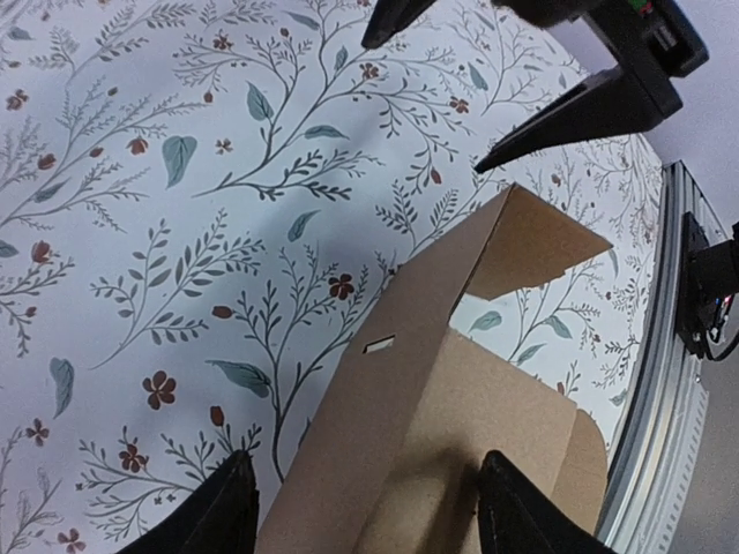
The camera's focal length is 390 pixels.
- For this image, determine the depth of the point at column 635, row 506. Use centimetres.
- 24.1 cm.
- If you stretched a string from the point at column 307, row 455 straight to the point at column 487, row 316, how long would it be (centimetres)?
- 13.7 cm.
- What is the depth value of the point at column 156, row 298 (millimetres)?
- 169 mm.
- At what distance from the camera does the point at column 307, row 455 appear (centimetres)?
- 15.4 cm.
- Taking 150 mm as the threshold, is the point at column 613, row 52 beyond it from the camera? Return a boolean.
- False
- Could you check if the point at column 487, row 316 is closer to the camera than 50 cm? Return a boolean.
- True
